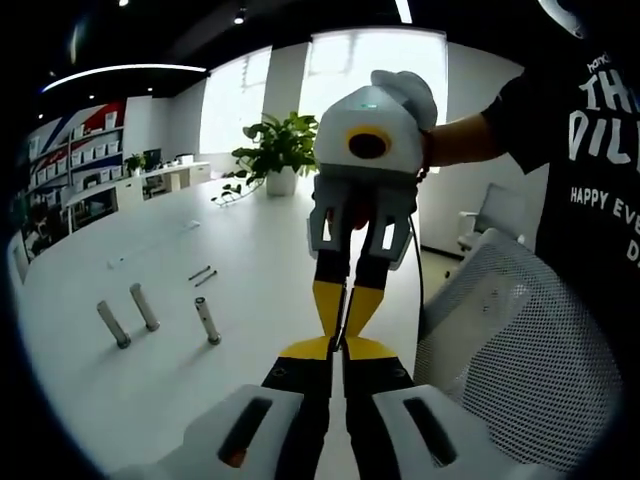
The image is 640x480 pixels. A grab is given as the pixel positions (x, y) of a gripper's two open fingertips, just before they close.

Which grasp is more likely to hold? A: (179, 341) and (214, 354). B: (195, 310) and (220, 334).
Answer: B

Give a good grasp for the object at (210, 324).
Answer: [[193, 326], [221, 316]]

